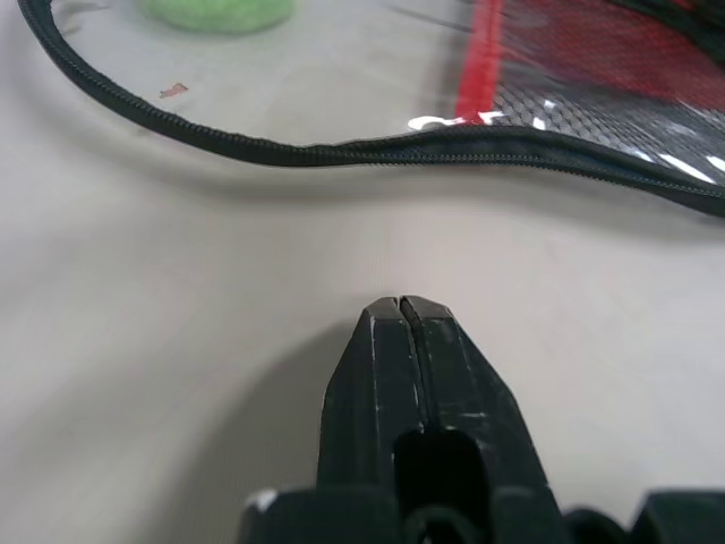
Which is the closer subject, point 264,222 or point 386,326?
point 386,326

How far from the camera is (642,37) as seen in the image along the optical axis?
185 mm

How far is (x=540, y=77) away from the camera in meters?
0.159

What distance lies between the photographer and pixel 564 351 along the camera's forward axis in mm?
116

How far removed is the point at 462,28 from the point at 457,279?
122 mm

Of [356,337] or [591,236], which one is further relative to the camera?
[591,236]

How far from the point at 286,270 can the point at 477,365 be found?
6.0cm

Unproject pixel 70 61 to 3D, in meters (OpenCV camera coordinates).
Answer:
(-0.086, -0.063, 0.130)

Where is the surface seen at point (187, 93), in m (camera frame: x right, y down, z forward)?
(-0.058, -0.060, 0.146)

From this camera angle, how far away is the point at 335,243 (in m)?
0.120

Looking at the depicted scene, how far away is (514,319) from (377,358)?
0.208ft

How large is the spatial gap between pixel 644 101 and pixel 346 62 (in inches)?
4.32

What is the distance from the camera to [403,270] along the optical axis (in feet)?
0.389

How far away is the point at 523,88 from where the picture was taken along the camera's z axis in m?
0.154

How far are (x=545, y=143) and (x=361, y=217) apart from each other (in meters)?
0.054

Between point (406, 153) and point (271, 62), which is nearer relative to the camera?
point (406, 153)

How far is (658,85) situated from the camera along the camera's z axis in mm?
168

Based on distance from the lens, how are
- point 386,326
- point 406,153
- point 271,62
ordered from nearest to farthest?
point 386,326 < point 406,153 < point 271,62

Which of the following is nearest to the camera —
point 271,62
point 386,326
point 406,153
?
point 386,326

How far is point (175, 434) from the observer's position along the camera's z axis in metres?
0.092

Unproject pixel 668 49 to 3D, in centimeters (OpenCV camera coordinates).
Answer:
(12.7, -9.4, 18.3)

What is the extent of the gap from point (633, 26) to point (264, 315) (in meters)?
0.199

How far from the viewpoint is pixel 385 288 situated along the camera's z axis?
11.4 cm
